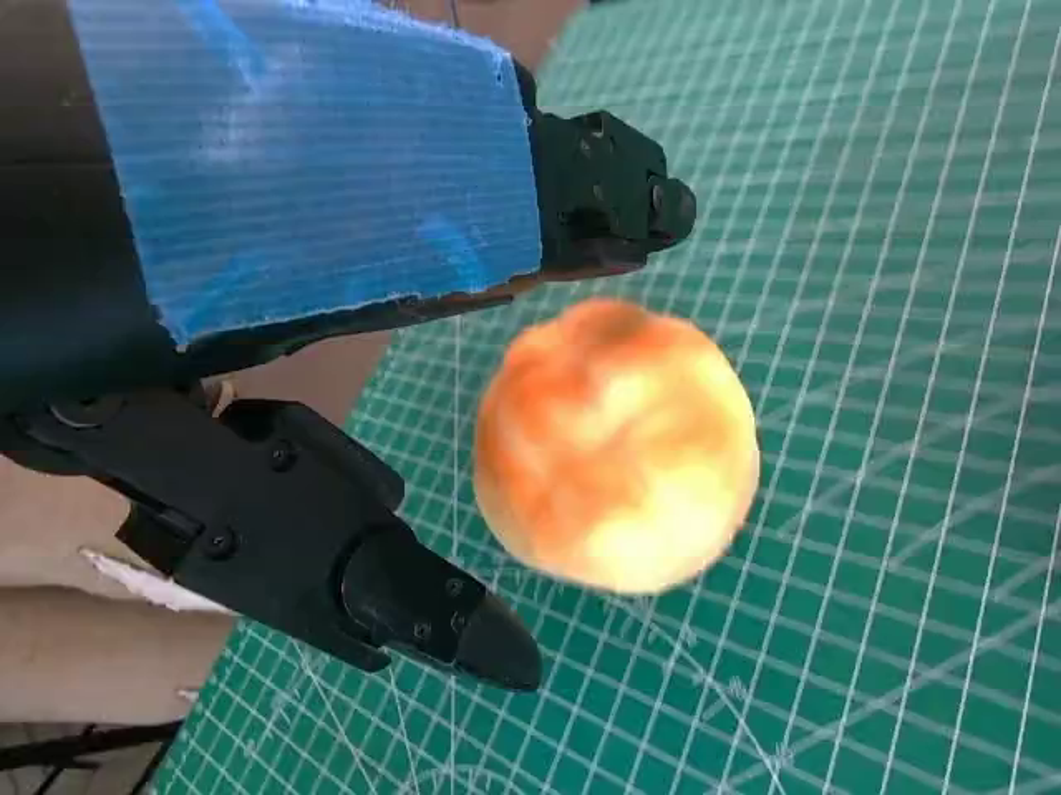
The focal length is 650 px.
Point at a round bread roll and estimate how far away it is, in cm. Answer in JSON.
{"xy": [617, 448], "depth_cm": 14.1}
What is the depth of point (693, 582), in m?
0.165
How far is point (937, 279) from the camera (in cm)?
17.2
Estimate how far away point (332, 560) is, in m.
0.088
